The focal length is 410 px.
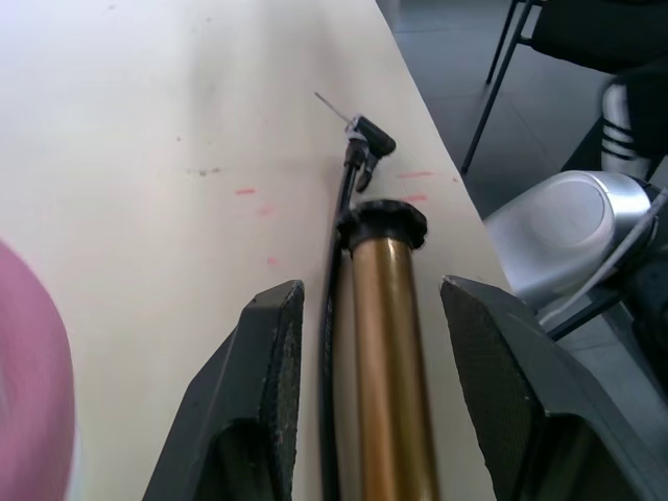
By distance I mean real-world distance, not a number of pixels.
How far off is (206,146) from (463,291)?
0.228 meters

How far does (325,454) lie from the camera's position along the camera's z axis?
0.512 feet

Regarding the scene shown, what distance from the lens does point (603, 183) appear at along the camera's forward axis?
1.081ft

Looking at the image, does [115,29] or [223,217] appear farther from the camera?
[115,29]

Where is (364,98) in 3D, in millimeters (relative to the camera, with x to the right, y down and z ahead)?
(22, -112, 312)

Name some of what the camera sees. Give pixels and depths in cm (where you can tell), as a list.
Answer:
- black fitting (367,137): 25.7 cm
- barrel (386,346): 16.4 cm
- needle (332,104)

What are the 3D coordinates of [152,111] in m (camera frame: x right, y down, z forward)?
(-0.130, -0.097, 0.292)

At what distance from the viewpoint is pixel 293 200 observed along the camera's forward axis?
24.8cm

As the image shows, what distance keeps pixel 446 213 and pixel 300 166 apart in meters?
0.096

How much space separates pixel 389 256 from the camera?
0.187 meters

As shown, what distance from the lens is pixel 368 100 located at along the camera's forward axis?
0.312m

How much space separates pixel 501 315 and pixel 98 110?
1.018ft

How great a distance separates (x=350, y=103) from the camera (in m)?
0.308

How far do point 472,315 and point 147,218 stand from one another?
203mm

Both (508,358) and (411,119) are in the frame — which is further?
(411,119)

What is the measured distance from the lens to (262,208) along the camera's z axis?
0.244 metres

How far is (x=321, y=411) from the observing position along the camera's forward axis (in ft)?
0.545

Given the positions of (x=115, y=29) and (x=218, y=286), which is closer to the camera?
(x=218, y=286)
